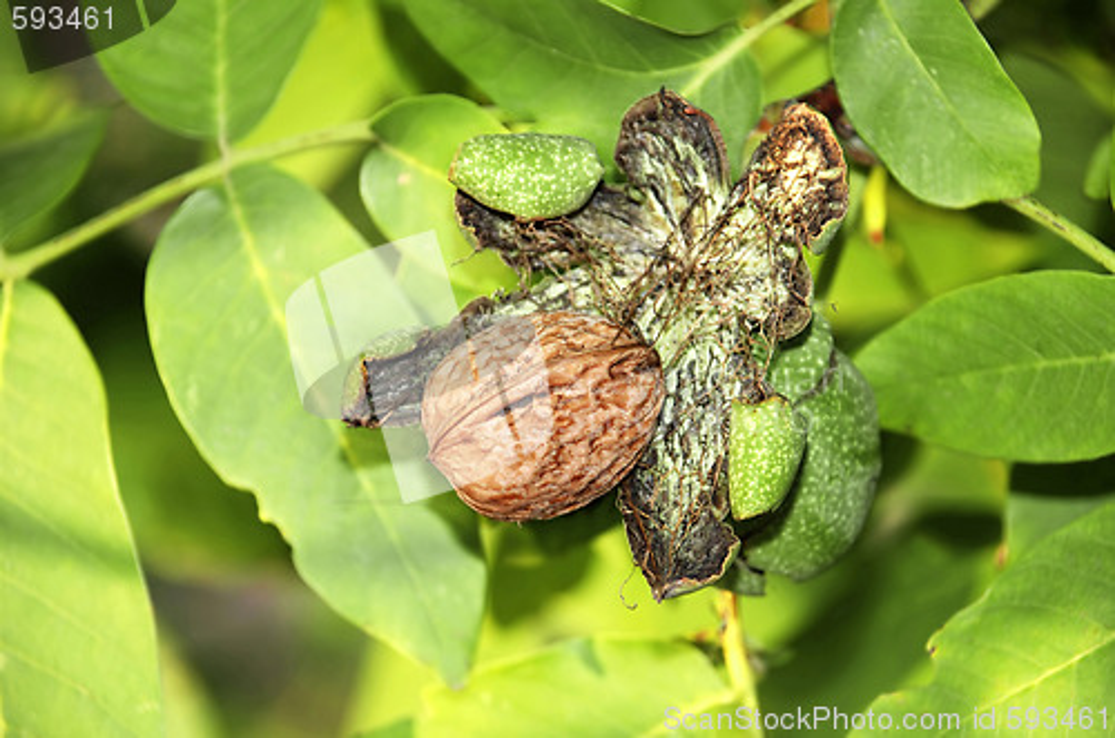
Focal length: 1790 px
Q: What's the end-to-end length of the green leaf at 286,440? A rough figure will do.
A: Best guess, 10 centimeters.
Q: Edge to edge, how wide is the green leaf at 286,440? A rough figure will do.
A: It's about 5 centimeters across.
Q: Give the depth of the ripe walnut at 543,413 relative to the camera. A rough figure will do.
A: That's 27 centimeters.
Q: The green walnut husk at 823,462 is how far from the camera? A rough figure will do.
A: Looks like 30 centimeters.
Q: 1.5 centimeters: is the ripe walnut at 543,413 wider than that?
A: yes
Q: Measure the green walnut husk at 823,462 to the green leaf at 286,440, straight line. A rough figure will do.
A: About 9 centimeters, straight-line.
